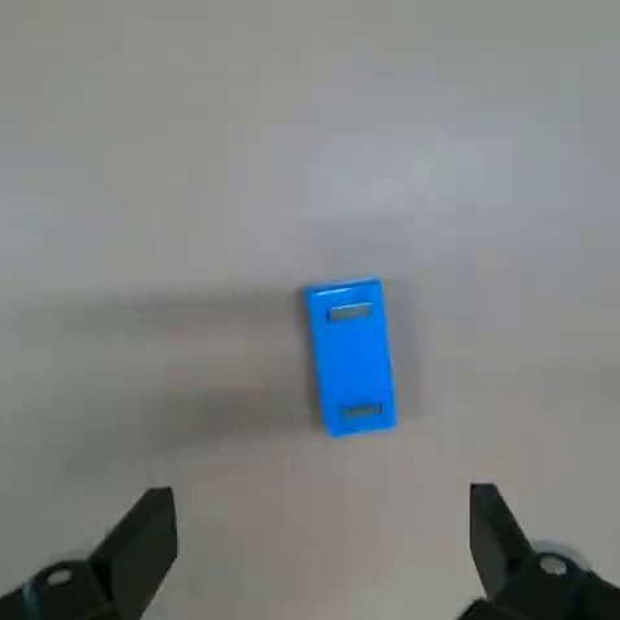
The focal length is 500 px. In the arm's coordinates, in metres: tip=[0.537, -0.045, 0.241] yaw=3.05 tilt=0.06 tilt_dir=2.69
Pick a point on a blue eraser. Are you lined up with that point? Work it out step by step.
Blue eraser: at (351, 357)
Where the gripper would land: (328, 349)
Error right in the image: about 0.017 m
Error up in the image: about -0.006 m
Image right, in the arm's axes = (cos(yaw), sin(yaw)) = (cos(3.05), sin(3.05)) = (-0.996, 0.091)
Image up, in the arm's axes = (-sin(yaw), cos(yaw)) = (-0.091, -0.996)
Move = error right * image right + error up * image up = 0.017 * (-0.996, 0.091) + (-0.006) * (-0.091, -0.996) = (-0.016, 0.008) m
Target = tip + move = (0.537, -0.045) + (-0.016, 0.008) = (0.521, -0.037) m
Length of the move = sqrt((-0.016)^2 + 0.008^2) = 0.018 m
Lined up (within 0.02 m)? 0.018 < 0.02, so yes
